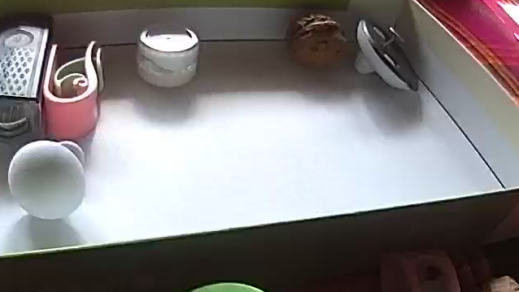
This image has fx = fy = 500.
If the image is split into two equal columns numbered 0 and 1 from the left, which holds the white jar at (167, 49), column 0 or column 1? column 0
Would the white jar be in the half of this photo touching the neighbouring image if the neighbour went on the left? yes
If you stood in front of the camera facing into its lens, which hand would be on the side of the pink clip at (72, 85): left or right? right
